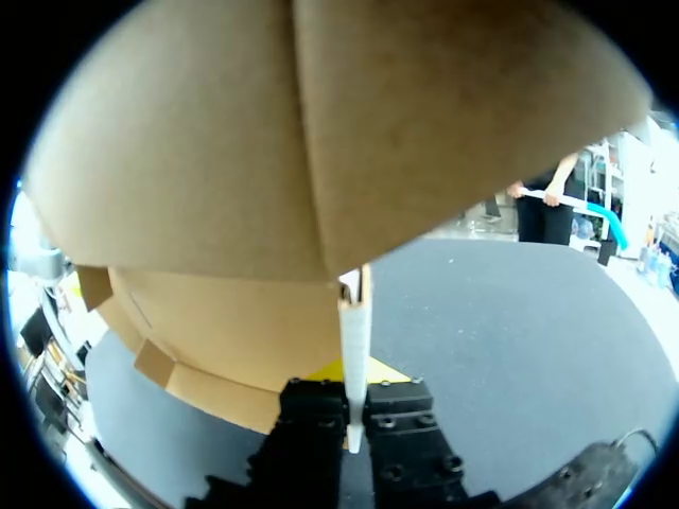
> Depth to the surface at (488,423), please.
a: 5.0 inches b: 10.6 inches c: 2.3 inches
a
> Depth to the surface at (468,243), please.
a: 18.5 inches b: 9.0 inches
a
> Depth to the surface at (308,332), please.
a: 6.6 inches b: 4.3 inches
b
